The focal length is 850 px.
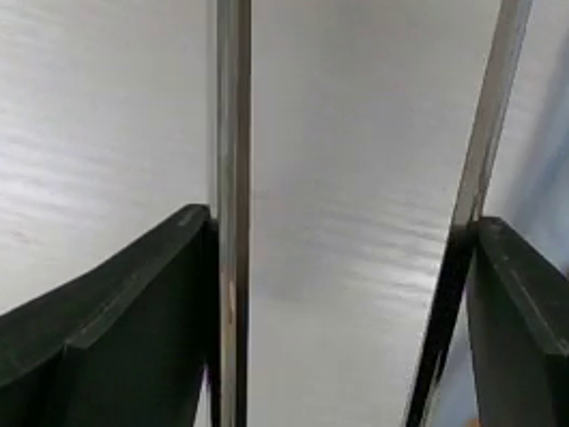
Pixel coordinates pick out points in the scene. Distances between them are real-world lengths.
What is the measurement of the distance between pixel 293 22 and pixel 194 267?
0.089m

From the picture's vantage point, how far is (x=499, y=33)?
0.684 feet

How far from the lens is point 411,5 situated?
20.3 cm

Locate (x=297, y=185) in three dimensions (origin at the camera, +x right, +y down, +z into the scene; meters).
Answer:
(0.004, -0.008, 0.223)

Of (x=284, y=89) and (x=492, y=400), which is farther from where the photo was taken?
(x=284, y=89)

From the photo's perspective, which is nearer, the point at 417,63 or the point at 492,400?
the point at 492,400

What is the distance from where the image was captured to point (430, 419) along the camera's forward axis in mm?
254

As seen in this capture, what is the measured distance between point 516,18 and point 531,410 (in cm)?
14.5

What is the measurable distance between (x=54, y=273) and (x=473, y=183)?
0.372 feet

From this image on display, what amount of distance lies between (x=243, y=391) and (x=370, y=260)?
2.13 inches

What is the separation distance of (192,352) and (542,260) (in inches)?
2.19

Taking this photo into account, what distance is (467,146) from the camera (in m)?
0.222

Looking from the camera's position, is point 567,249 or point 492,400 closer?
point 492,400

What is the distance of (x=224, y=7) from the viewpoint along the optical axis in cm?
20.0

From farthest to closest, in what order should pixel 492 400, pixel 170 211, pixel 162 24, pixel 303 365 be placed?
pixel 303 365, pixel 170 211, pixel 162 24, pixel 492 400

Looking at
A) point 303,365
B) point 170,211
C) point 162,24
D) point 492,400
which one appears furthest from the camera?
point 303,365

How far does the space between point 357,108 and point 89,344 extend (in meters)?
0.136

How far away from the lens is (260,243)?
9.06 inches

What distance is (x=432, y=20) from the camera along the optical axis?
0.206m

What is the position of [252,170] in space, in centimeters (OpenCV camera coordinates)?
(-0.8, -1.1, 22.0)

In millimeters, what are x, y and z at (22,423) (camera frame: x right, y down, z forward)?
(-22, 18, 75)

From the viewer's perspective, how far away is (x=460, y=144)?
0.222m

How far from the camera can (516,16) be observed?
0.677ft
